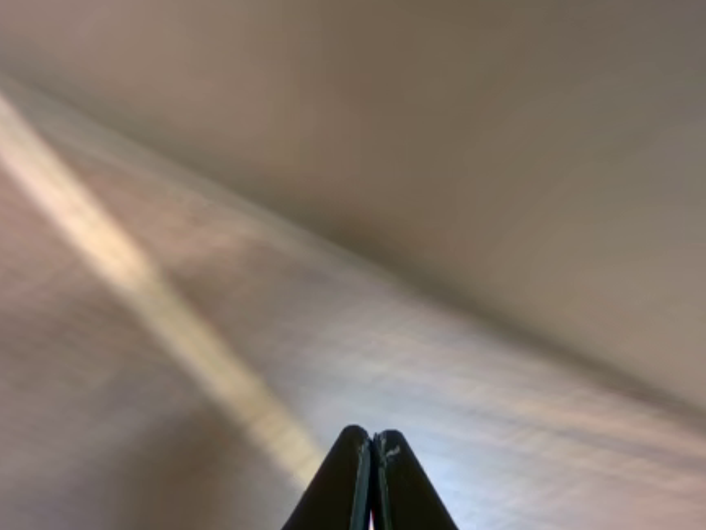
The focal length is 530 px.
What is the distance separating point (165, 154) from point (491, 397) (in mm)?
156

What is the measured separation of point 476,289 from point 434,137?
72 mm

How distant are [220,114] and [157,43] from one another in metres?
0.03

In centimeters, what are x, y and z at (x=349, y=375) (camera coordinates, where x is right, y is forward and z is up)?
(-0.1, 19.7, -4.1)

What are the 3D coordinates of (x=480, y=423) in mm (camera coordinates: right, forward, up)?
(49, 200, -60)

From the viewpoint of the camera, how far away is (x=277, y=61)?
149mm

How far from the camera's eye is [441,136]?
0.480 ft

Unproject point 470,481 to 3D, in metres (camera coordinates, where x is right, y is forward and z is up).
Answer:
(0.043, 0.192, -0.079)

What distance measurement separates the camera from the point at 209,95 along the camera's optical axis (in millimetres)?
170

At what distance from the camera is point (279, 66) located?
0.15m

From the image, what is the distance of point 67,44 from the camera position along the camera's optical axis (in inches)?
7.03

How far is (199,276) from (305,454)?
7.5 centimetres

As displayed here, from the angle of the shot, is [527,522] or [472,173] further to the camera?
[527,522]

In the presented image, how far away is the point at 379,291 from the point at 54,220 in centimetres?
12.3

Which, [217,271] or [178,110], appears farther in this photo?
[217,271]

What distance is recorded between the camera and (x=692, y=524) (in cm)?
20.1

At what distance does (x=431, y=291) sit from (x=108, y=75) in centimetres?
13.9

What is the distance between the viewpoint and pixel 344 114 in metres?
0.15

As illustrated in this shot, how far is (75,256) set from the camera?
194mm

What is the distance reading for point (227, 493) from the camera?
0.580 feet

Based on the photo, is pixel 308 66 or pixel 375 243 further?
pixel 375 243
